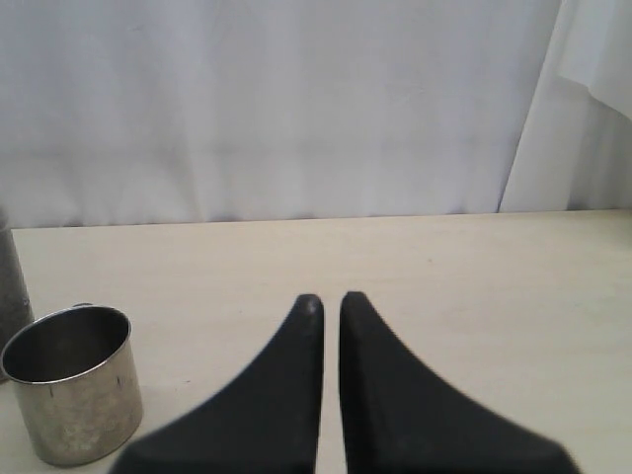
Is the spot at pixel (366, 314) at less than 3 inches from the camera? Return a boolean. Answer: false
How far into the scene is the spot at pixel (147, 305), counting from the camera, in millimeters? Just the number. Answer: 519
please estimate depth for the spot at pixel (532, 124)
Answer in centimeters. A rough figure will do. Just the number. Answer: 68
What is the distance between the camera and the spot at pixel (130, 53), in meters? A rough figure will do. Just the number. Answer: 0.60
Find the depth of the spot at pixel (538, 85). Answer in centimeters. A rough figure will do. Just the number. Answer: 65
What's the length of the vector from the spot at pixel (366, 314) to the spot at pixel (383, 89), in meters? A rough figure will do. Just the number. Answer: 0.58
